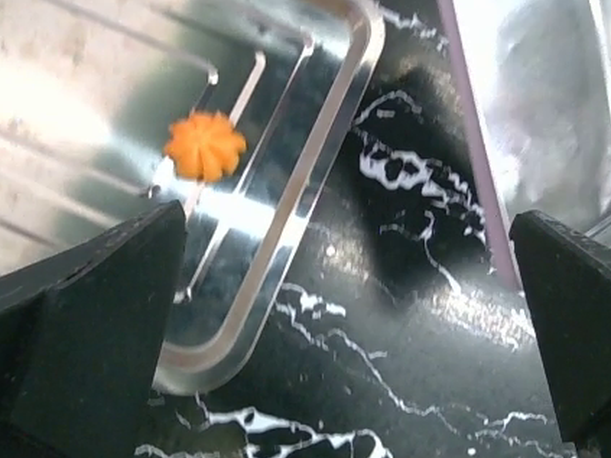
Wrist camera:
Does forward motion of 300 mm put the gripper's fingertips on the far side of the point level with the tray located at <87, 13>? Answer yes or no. yes
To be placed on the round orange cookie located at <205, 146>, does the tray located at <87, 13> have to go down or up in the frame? down
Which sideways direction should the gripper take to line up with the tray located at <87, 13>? left
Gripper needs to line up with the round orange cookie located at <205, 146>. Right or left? left
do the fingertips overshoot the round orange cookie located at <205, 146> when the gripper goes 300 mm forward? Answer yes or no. yes
